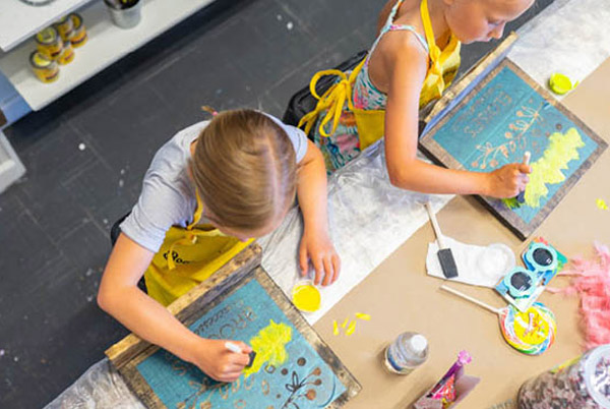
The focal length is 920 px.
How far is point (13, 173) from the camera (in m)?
2.505
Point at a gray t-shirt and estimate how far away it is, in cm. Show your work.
Pixel: (177, 187)
Edge pixels: (122, 228), (275, 118)
Apparent span = sqrt((275 - 122)**2 + (228 - 118)**2) = 188 px
Physical span ~ 34.2 cm
Depth = focal length * physical span / apparent span = 920 * 34.2 / 188 = 167.4 cm
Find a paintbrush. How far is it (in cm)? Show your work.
Pixel: (442, 248)
Edge pixels: (428, 201), (451, 278)
Apparent span = sqrt((451 - 428)**2 + (278 - 201)**2) = 80 px
Physical span ~ 15.8 cm
Depth = focal length * physical span / apparent span = 920 * 15.8 / 80 = 181.7 cm
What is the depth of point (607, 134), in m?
2.029
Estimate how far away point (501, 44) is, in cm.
195.6
